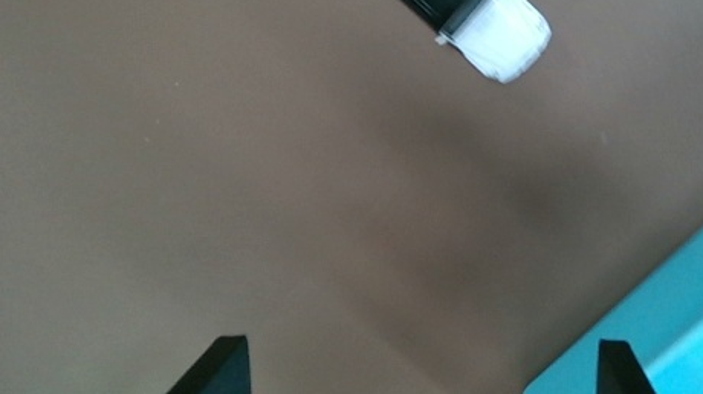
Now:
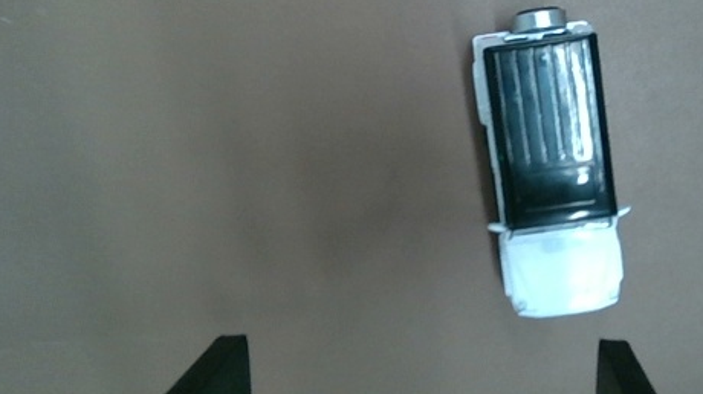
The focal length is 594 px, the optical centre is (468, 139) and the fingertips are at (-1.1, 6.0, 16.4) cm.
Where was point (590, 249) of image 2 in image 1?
[506, 12]
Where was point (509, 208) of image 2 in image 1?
[440, 23]
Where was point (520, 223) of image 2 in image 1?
[452, 27]
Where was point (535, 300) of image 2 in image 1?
[501, 66]
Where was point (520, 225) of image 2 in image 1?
[453, 28]
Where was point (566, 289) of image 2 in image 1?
[513, 45]
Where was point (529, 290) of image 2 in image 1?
[493, 63]
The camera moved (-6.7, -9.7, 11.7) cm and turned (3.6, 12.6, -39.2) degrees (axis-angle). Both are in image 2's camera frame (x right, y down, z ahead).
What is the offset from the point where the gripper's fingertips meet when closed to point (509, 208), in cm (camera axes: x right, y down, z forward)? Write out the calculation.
In image 1: (440, 23)
Lens distortion: small
Without the rotation = (440, 23) rotated by (-3.6, -12.6, 39.2) degrees = (386, 22)
Parallax in y = 22 - 208 = -186 px
Pixels from centre = 22 - 139 = -117 px
Depth = (focal length * move down - pixels from centre * move ahead) / parallax = (594 * (-9.7) - (-117) * 11.7) / (-186) = (-5761.8 - (-1368.9)) / (-186) = -4392.9 / (-186) = 23.6 cm
Right of the camera = (x - centre x) * depth / focal length = (509 - 468) * 23.6 / 594 = 1.6 cm
Down from the camera = (y - centre y) * depth / focal length = (208 - 139) * 23.6 / 594 = 2.7 cm
Offset = (right, down, depth) - fingertips = (1.6, 2.7, 23.6) - (-1.1, 6.0, 16.4) = (2.7, -3.3, 7.2) cm
If I closed now, would that point be between the fingertips? no
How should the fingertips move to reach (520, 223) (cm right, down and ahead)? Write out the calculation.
In image 1: (452, 27)
Lens distortion: small
Without the rotation = (452, 27) rotated by (-3.6, -12.6, 39.2) degrees = (393, 33)
Parallax in y = 33 - 223 = -190 px
Pixels from centre = 33 - 139 = -106 px
Depth = (focal length * move down - pixels from centre * move ahead) / parallax = (594 * (-9.7) - (-106) * 11.7) / (-190) = (-5761.8 - (-1240.2)) / (-190) = -4521.6 / (-190) = 23.8 cm
Right of the camera = (x - centre x) * depth / focal length = (520 - 468) * 23.8 / 594 = 2.1 cm
Down from the camera = (y - centre y) * depth / focal length = (223 - 139) * 23.8 / 594 = 3.4 cm
Offset = (right, down, depth) - fingertips = (2.1, 3.4, 23.8) - (-1.1, 6.0, 16.4) = (3.2, -2.6, 7.4) cm
If I closed now, would that point be between the fingertips? no
